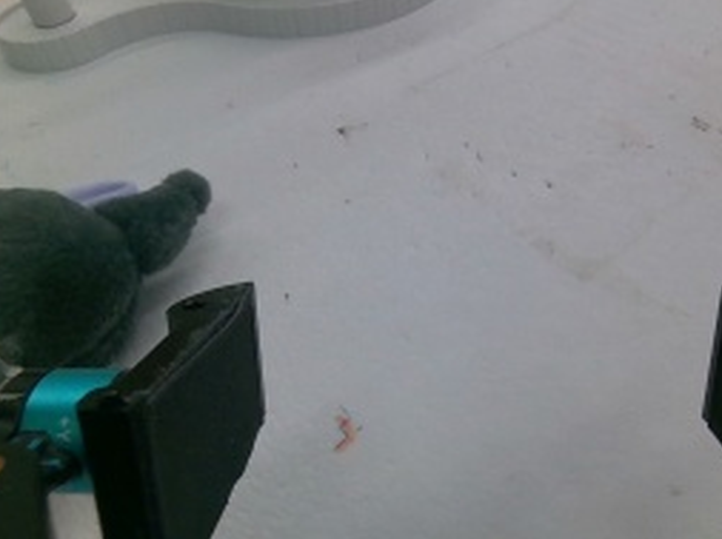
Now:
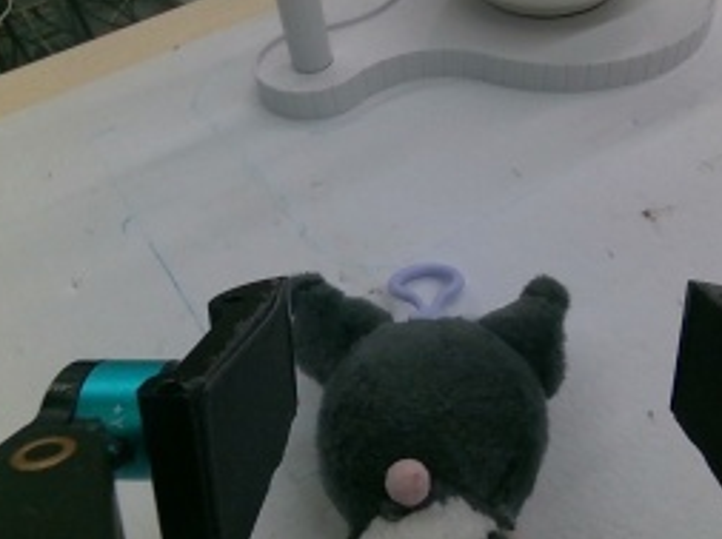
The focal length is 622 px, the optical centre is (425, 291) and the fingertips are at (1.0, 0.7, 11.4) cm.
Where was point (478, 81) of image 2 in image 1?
[221, 33]
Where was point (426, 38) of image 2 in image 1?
out of view
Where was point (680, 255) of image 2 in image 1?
[362, 162]
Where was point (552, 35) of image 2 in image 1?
out of view
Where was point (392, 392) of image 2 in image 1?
out of view
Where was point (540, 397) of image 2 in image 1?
[124, 260]
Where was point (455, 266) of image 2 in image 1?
[132, 180]
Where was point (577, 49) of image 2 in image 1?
out of view
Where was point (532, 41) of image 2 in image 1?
out of view
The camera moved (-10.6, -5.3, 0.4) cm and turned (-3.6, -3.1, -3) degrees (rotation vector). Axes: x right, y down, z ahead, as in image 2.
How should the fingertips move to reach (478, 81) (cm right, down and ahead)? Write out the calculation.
Same point in image 1: (221, 33)
Lens distortion: small
With the camera's turn undone = (221, 33) rotated by (3.6, 3.1, 3) degrees = (267, -19)
Disparity in x = 267 - 478 = -211 px
Pixels from centre = 267 - 425 = -158 px
Depth = (focal length * move right - pixels from centre * move ahead) / disparity = (622 * (-10.6) - (-158) * 0.4) / (-211) = (-6593.2 - (-63.2)) / (-211) = -6530 / (-211) = 30.9 cm
Right of the camera = (x - centre x) * depth / focal length = (478 - 425) * 30.9 / 622 = 2.6 cm
Down from the camera = (y - centre y) * depth / focal length = (81 - 291) * 30.9 / 622 = -10.4 cm
From the fingertips = (right, down, depth) - fingertips = (2.6, -10.4, 30.9) - (1.0, 0.7, 11.4) = (1.6, -11.1, 19.5) cm
Would closing now pinch that exact spot? no
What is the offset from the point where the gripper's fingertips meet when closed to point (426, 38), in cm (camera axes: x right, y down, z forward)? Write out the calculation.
Same point in image 1: out of view, so can't triangulate
Estimated depth: about 31.0 cm
Right of the camera = (x - centre x) * depth / focal length = (426 - 425) * 31.0 / 622 = 0.0 cm
Down from the camera = (y - centre y) * depth / focal length = (38 - 291) * 31.0 / 622 = -12.6 cm
From the fingertips = (right, down, depth) - fingertips = (0.0, -12.6, 31.0) - (1.0, 0.7, 11.4) = (-1.0, -13.3, 19.6) cm
Would closing now pinch that exact spot? no
